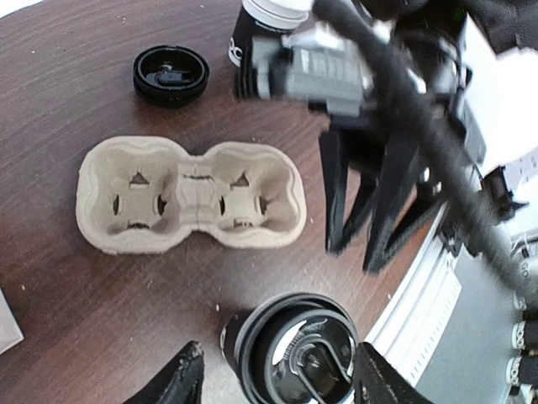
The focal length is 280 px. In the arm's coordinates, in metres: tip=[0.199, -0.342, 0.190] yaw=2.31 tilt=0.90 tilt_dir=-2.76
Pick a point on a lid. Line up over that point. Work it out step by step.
Lid: pixel (171, 75)
Where the gripper would land: (202, 332)
Offset right in the picture ≈ -0.076 m
Offset up in the picture ≈ 0.273 m
Picture right, in the arm's axes = (cos(yaw), sin(yaw)) = (cos(2.31), sin(2.31)) = (-0.674, 0.739)
Picture up, in the arm's axes = (-sin(yaw), cos(yaw)) = (-0.739, -0.674)
Move = offset right × picture right + offset up × picture up = -0.076 × (-0.674, 0.739) + 0.273 × (-0.739, -0.674) = (-0.151, -0.240) m
Goal = tip + move = (0.199, -0.342) + (-0.151, -0.240) = (0.048, -0.582) m
Distance to move = √((-0.151)² + (-0.240)²) = 0.284 m
Lined up before moving (within 0.02 m)? 0.284 ≥ 0.02, so no
